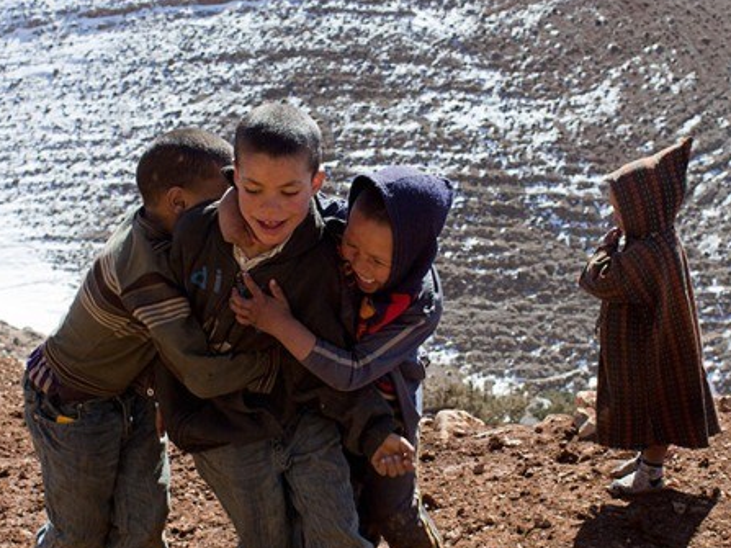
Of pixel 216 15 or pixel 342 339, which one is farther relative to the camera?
pixel 216 15

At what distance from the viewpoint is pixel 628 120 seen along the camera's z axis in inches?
1126

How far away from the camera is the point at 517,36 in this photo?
3143 cm

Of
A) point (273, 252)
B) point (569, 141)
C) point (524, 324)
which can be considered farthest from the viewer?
point (569, 141)

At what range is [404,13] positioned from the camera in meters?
32.0

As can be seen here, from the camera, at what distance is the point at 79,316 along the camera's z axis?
3.58 m

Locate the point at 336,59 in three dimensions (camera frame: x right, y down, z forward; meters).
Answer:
(-0.59, -4.36, 29.61)

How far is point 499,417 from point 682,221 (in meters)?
16.1

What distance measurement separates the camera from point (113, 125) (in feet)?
91.2

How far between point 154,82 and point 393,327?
26.6 metres

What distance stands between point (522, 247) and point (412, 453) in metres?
20.1

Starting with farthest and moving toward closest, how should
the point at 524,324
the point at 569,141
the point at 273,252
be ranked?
the point at 569,141
the point at 524,324
the point at 273,252

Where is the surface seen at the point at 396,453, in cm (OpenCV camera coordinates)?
(7, 42, 339)

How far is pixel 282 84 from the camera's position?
1131 inches

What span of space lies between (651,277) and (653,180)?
0.34 m

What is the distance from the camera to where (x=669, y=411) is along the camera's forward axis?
202 inches

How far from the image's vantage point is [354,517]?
3467 mm

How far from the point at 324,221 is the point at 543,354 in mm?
16656

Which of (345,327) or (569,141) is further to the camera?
(569,141)

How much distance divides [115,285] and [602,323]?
2335 millimetres

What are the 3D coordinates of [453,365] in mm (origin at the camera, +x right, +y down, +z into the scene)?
(1163, 1203, 19079)

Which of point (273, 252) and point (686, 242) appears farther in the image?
point (686, 242)

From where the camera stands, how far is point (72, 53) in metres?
31.1
